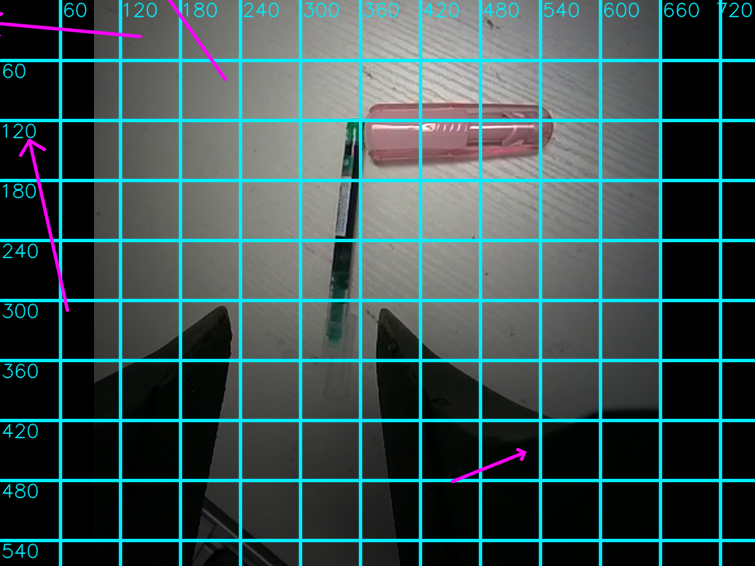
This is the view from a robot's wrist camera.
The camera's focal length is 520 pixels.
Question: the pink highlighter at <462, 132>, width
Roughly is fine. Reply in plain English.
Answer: Somewhere near 1 inch.

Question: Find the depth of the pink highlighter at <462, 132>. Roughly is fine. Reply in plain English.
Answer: 9 inches, roughly.

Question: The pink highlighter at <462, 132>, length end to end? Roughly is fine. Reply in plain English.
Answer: 3 inches, roughly.

